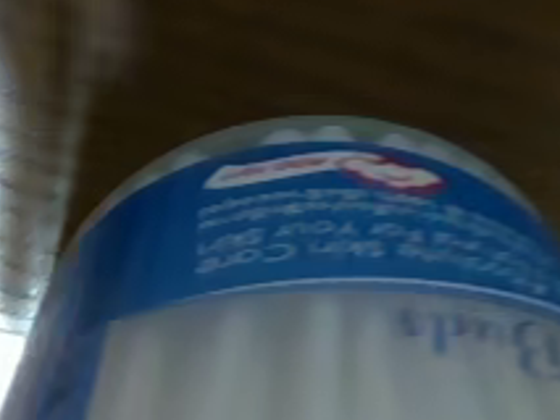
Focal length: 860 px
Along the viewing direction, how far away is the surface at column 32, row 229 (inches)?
4.3
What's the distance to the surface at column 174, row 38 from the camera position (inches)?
3.9
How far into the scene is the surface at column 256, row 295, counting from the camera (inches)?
2.8
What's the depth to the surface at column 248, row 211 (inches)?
3.3
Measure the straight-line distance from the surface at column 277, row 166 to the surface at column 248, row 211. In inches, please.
0.3
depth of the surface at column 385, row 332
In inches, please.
2.6
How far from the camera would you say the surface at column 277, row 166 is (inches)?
3.6
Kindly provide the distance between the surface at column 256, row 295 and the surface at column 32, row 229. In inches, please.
1.9
